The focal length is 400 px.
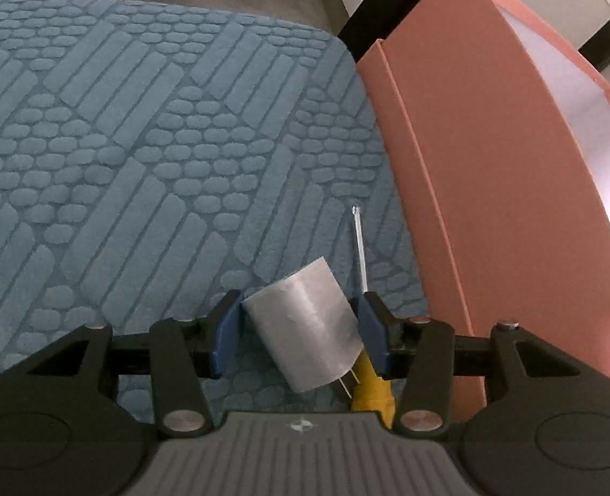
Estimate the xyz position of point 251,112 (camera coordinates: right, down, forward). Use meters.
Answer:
(-0.030, -0.076, 0.215)

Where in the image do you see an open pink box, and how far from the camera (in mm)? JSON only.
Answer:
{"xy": [492, 192], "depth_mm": 193}

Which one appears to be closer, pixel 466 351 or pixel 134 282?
pixel 466 351

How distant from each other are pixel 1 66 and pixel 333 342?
212mm

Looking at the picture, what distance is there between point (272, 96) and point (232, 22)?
6.4 cm

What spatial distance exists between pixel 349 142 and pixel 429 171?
0.052 m

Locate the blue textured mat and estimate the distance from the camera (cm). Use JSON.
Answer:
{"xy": [89, 138], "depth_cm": 16.7}

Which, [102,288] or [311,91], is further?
[311,91]

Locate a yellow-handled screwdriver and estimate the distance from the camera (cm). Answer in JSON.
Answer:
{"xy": [371, 388], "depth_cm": 16.7}

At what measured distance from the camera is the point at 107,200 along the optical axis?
6.47 inches

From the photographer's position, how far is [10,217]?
5.51 inches

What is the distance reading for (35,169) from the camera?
151mm

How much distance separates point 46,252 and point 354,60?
0.788ft

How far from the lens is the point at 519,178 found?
17.8 cm

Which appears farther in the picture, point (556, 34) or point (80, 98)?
point (556, 34)

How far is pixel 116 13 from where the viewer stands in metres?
0.192

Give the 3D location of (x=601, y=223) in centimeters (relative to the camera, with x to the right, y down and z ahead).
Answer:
(13.0, -0.7, 14.1)

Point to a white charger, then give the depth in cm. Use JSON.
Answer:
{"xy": [304, 327], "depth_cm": 14.0}

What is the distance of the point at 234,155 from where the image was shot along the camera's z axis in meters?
0.202

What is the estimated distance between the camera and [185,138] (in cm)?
19.1

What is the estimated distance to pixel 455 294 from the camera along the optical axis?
21.2cm
